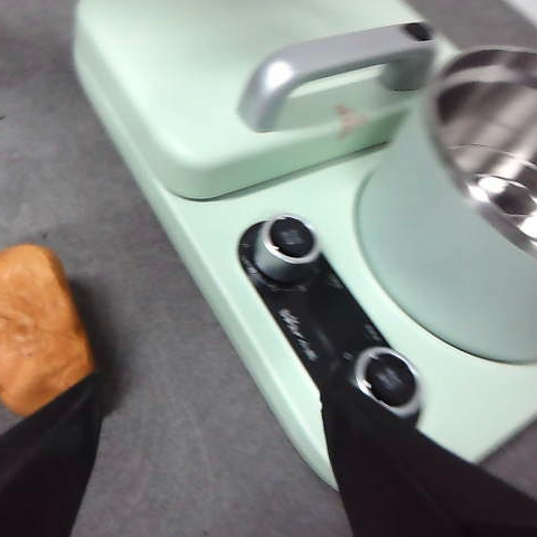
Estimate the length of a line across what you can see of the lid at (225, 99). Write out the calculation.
Real size: about 19.2 cm
Edges: (109, 99), (408, 99)
Apparent size = 408 - 109 = 299 px
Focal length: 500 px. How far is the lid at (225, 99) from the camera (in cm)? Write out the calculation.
Depth = focal length * real size / apparent size = 500 * 19.2 / 299 = 32.1 cm
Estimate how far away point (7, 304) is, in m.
0.25
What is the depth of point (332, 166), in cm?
33.1
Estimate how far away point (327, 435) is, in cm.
11.4
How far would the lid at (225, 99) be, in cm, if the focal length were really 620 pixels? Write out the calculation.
Depth = focal length * real size / apparent size = 620 * 19.2 / 299 = 39.8 cm
